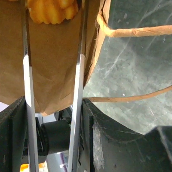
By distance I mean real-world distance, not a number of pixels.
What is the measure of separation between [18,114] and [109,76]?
0.19 metres

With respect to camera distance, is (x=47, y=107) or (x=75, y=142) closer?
(x=75, y=142)

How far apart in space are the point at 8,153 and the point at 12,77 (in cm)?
11.5

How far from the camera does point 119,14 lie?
0.828ft

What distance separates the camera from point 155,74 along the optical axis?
212 millimetres

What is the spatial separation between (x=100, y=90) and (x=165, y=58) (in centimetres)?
12.8

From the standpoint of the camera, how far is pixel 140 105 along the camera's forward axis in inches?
9.22

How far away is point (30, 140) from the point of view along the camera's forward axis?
127 millimetres

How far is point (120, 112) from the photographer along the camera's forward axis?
27.0 cm

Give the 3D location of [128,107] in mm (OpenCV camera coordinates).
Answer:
(54, 28, 255)

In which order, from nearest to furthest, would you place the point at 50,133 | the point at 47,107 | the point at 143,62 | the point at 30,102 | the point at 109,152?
1. the point at 109,152
2. the point at 30,102
3. the point at 47,107
4. the point at 143,62
5. the point at 50,133

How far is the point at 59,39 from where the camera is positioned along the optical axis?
0.768ft

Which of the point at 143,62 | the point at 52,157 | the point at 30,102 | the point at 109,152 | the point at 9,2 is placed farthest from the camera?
the point at 52,157

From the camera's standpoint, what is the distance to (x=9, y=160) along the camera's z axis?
9.4cm

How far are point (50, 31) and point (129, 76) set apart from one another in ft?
0.39

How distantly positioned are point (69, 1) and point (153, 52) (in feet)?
0.40

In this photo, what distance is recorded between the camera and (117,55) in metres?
0.26

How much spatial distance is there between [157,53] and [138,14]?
2.18 inches

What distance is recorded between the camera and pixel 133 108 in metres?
0.24

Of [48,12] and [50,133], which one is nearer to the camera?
[48,12]

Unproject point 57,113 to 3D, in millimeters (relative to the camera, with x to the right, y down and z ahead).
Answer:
(-69, 66, 448)

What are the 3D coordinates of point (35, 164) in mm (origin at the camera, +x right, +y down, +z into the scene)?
(-34, 53, 125)

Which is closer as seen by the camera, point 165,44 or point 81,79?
point 81,79
